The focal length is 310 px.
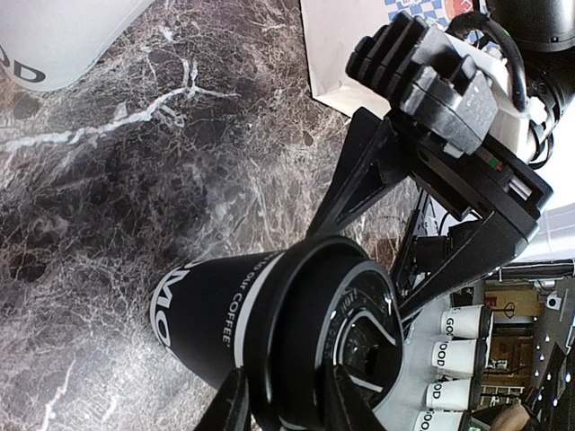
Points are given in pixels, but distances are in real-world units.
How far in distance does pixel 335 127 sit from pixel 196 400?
30.9 centimetres

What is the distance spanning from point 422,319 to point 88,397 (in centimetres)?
58.7

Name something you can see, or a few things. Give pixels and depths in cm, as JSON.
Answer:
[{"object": "white cup", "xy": [54, 36], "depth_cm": 7.9}, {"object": "marble table", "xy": [108, 179], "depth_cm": 15.5}]

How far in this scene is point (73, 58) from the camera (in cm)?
10.2

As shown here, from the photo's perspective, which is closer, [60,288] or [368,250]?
[60,288]

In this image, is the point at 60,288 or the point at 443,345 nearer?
the point at 60,288

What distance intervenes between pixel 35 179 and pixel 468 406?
0.784 m

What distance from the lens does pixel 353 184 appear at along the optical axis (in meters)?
0.163

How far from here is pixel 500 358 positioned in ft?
14.054

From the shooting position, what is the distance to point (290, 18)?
0.996 ft

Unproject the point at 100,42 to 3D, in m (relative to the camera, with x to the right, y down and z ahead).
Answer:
(-0.076, -0.074, 0.101)

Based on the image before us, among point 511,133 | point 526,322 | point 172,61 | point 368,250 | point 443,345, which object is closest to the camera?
point 511,133

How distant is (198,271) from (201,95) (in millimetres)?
132

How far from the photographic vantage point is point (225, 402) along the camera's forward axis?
0.069 m

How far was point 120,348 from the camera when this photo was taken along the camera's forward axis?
149 millimetres

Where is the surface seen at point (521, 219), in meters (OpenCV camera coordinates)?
(0.102, 0.001, 0.103)

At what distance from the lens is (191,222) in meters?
0.196

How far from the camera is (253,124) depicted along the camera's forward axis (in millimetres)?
247
